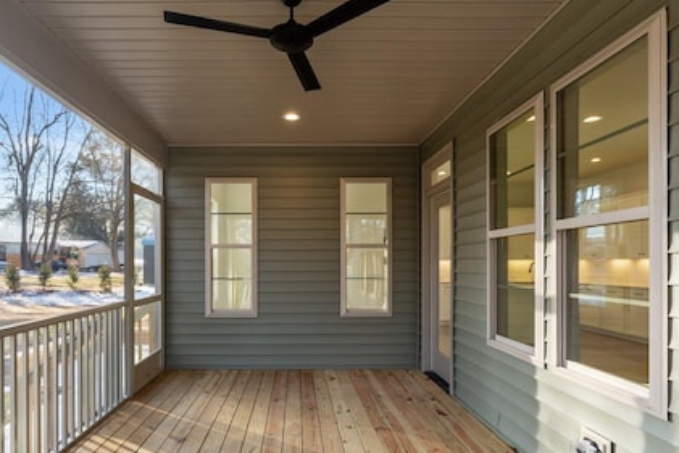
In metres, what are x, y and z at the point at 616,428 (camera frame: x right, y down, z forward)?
(1.26, 0.94, 2.06)

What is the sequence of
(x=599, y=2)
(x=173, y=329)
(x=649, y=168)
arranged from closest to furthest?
(x=649, y=168), (x=599, y=2), (x=173, y=329)

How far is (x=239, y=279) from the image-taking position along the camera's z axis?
4.90 m

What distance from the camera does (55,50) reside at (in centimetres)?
262

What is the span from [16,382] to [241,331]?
270 centimetres

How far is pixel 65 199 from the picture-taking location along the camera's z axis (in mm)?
2841

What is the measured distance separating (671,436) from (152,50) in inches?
132

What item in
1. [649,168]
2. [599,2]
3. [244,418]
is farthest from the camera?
[244,418]

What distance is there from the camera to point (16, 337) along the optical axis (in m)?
2.25

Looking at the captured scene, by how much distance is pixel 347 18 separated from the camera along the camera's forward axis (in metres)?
2.04

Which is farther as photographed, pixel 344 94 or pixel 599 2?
pixel 344 94

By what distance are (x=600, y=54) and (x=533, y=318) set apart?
4.95 feet

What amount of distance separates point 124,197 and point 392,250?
2.90m

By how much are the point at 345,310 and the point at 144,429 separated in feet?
8.39

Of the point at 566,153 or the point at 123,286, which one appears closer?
the point at 566,153

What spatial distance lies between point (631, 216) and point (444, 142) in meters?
2.43

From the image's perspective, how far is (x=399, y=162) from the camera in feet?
16.9

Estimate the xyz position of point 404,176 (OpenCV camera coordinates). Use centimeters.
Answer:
(71, -55, 515)

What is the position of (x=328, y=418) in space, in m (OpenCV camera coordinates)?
(-0.10, 1.53, 3.32)

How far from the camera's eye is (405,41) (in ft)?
9.45

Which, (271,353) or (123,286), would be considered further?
(271,353)

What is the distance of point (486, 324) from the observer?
135 inches

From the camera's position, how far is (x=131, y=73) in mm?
3119
